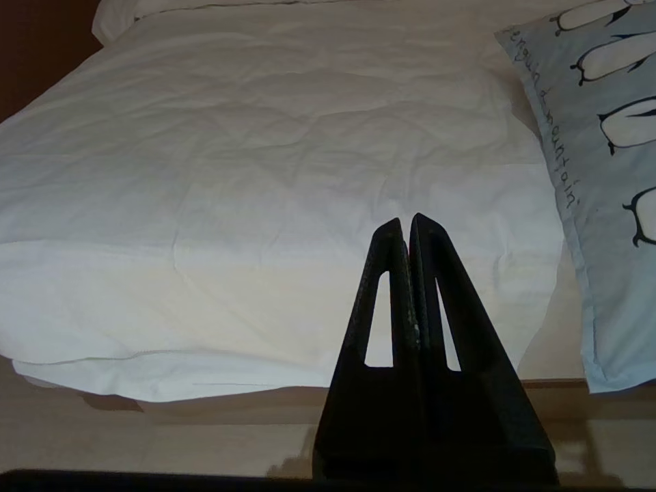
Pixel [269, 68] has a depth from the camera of 85 cm.
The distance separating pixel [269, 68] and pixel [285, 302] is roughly 50 cm.
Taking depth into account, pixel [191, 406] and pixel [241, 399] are 10 cm apart.
